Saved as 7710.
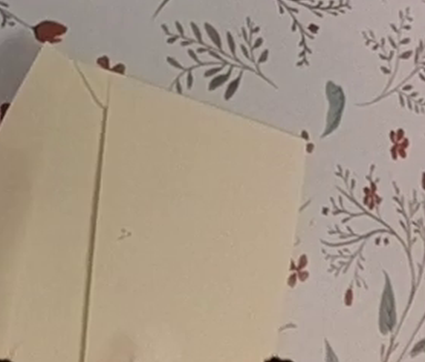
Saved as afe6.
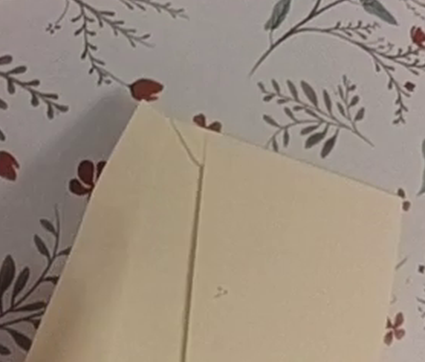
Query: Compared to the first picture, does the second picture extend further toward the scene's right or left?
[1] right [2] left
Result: [2]
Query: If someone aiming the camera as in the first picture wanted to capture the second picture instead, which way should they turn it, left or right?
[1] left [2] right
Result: [1]
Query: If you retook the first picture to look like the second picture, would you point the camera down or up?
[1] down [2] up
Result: [2]
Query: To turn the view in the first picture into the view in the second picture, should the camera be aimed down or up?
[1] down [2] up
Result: [2]
